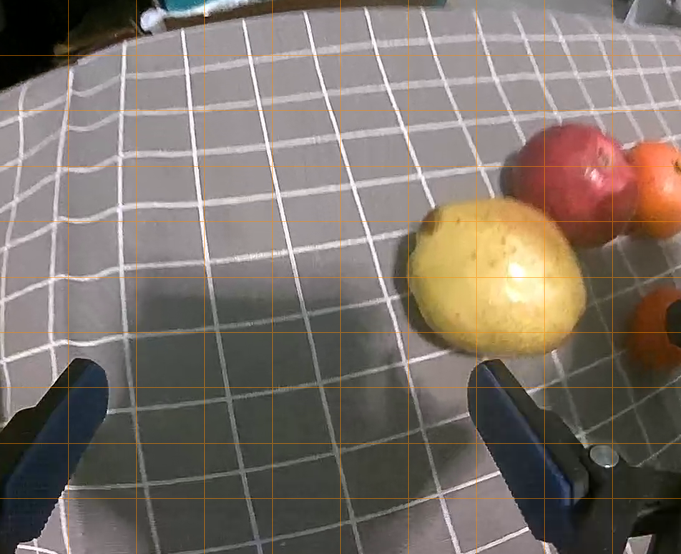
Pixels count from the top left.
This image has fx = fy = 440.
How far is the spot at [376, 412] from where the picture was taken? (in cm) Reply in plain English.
The camera sees the spot at [376, 412] at a depth of 19.3 cm.
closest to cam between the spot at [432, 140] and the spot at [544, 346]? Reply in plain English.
Of the spot at [432, 140] and the spot at [544, 346], the shallower in depth is the spot at [544, 346].
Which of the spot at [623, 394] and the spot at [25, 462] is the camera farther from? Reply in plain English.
In this photo, of the spot at [623, 394] and the spot at [25, 462], the more distant one is the spot at [623, 394].
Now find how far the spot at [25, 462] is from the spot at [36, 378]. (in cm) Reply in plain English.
Between the spot at [36, 378] and the spot at [25, 462], the distance is 13.2 cm.
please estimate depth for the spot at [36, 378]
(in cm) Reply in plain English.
Along the camera's viewing axis, the spot at [36, 378] is 16.2 cm out.
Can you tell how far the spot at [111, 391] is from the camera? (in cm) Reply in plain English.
Relative to the camera, the spot at [111, 391] sits at a depth of 16.5 cm.
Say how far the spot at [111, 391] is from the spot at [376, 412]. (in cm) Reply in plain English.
The straight-line distance between the spot at [111, 391] and the spot at [376, 412] is 11.7 cm.
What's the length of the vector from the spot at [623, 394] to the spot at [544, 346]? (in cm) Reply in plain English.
The distance separating the spot at [623, 394] and the spot at [544, 346] is roughly 9.2 cm.
